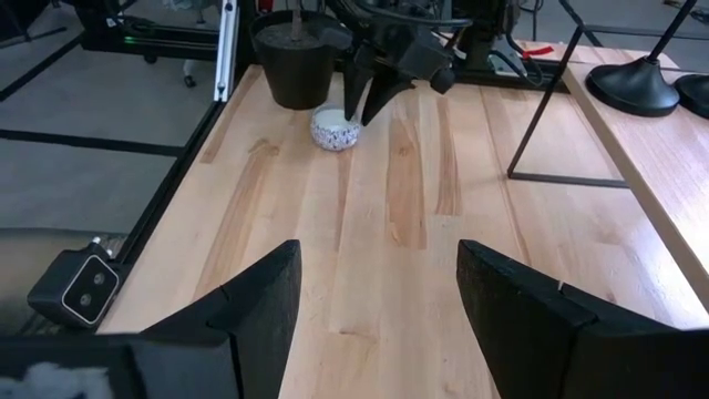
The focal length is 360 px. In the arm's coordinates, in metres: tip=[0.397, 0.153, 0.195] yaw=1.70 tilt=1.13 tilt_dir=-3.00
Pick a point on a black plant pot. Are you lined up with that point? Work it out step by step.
Black plant pot: pixel (297, 64)
Going straight down, the gripper lands: below the picture
Error right in the picture ≈ -0.083 m
Error up in the picture ≈ 0.366 m
Picture right, in the arm's axes = (cos(yaw), sin(yaw)) = (cos(1.70), sin(1.70)) = (-0.129, 0.992)
Picture up, in the arm's axes = (-sin(yaw), cos(yaw)) = (-0.992, -0.129)
Move = error right · picture right + error up · picture up = -0.083 · (-0.129, 0.992) + 0.366 · (-0.992, -0.129) = (-0.352, -0.130) m
Target = tip + move = (0.397, 0.153) + (-0.352, -0.130) = (0.045, 0.023) m
Length of the move = √((-0.352)² + (-0.130)²) = 0.375 m
Lined up (within 0.02 m)? 0.375 ≥ 0.02, so no
